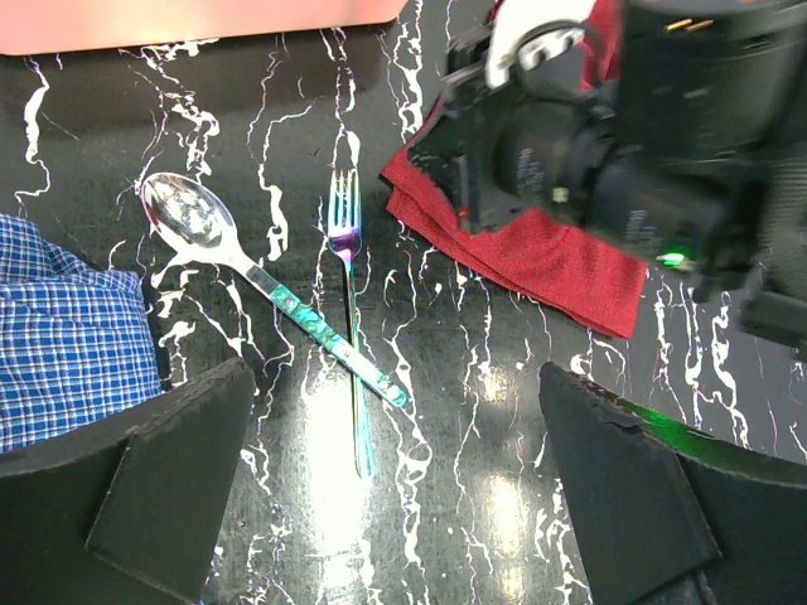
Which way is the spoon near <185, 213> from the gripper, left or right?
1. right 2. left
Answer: 2
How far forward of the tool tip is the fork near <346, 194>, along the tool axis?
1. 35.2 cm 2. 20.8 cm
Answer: 2
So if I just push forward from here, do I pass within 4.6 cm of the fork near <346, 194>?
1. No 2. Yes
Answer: 1
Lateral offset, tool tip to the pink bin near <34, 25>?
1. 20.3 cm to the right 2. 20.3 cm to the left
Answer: 2
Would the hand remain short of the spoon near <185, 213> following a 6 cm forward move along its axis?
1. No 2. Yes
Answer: 2
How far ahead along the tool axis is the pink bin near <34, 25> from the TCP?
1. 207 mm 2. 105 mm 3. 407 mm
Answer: 1
